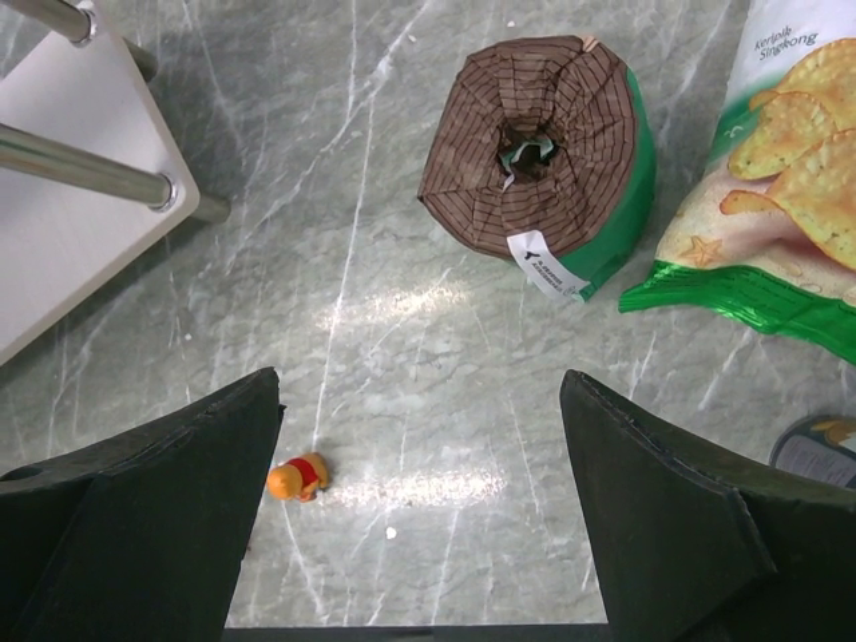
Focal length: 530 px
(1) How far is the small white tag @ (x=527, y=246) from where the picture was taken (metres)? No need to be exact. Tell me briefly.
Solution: I'd say 0.27m.
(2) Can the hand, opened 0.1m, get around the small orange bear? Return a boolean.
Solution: true
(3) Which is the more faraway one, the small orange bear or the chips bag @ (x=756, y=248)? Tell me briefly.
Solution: That would be the small orange bear.
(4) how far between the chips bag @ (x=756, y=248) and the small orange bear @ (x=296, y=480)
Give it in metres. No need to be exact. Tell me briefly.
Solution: The distance is about 0.34m.
